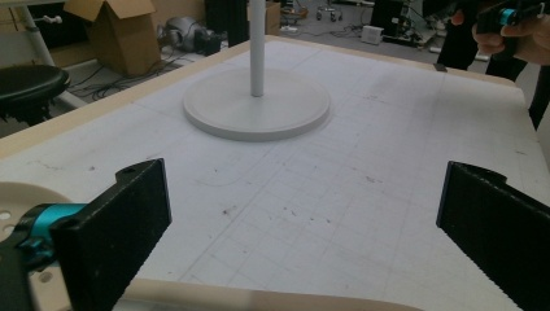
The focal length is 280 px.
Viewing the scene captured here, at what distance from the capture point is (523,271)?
6.3cm

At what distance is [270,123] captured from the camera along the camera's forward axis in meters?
0.344

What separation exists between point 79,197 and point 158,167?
21.3 cm

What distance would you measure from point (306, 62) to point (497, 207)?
0.541m

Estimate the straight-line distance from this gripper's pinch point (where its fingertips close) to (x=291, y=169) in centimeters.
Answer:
17.8

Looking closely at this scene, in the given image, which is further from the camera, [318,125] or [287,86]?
[287,86]

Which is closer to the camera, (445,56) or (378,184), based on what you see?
(378,184)

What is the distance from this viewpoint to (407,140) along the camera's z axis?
343 mm

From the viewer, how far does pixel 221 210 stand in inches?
9.44

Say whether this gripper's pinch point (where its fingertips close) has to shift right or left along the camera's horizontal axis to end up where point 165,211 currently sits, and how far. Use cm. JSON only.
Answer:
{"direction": "left", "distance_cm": 4.4}

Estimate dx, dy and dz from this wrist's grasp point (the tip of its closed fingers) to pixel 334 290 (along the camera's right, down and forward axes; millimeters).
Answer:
(29, 83, 71)

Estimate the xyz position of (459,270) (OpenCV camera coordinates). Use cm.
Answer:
(13.3, 8.3, 20.0)

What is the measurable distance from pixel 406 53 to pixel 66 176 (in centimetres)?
328.2

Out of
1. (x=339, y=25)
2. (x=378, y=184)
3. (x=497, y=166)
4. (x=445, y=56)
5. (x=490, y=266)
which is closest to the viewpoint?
(x=490, y=266)

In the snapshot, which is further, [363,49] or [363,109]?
[363,49]

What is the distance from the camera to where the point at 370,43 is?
128.44 inches

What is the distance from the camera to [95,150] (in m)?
0.303

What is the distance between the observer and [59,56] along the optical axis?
2120 mm

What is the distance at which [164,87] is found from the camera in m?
0.455

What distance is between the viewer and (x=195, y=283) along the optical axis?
18.5 cm

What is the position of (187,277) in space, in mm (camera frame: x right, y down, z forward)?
(-58, 83, 188)

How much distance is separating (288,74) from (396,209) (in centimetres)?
31.5

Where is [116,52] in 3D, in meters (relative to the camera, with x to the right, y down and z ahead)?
(-1.118, -0.726, 1.976)

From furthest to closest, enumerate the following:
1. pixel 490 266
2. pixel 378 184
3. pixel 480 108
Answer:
pixel 480 108 → pixel 378 184 → pixel 490 266

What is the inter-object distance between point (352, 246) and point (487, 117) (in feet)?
1.112

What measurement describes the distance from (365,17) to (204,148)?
4221 millimetres

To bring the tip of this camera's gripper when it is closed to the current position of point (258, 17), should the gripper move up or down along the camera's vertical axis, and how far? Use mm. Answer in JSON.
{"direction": "up", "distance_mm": 177}
